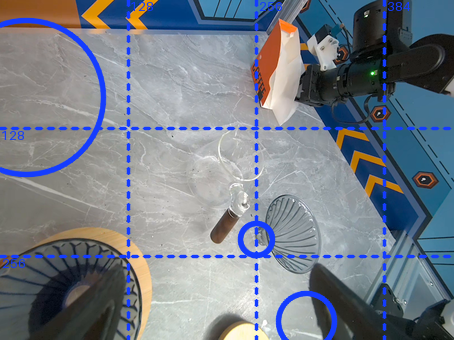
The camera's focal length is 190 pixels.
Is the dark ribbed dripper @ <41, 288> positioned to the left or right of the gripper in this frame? left
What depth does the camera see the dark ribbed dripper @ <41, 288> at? approx. 14.7 cm
